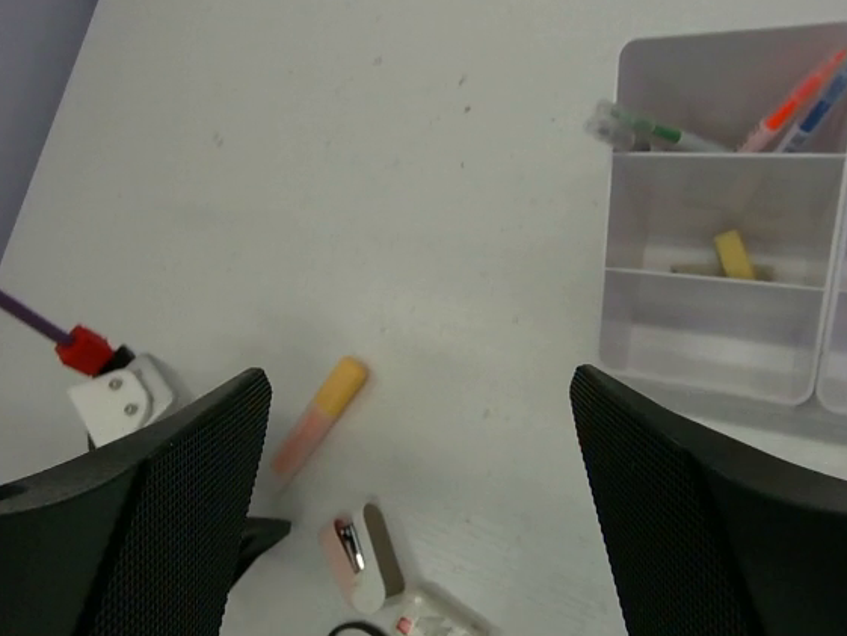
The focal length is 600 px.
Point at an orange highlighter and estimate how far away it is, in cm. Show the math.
Location: (344, 381)
Edge pixels: (276, 473), (360, 361)
Apparent size = sqrt((360 - 276)^2 + (473 - 361)^2) = 140 px
Real size ≈ 10.6 cm
Distance = focal length * real size / apparent size = 600 * 10.6 / 140 = 45.4 cm
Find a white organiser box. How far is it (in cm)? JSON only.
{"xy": [770, 351], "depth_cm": 32.5}
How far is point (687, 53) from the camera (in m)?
0.263
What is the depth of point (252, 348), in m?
0.493
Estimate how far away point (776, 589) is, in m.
0.063
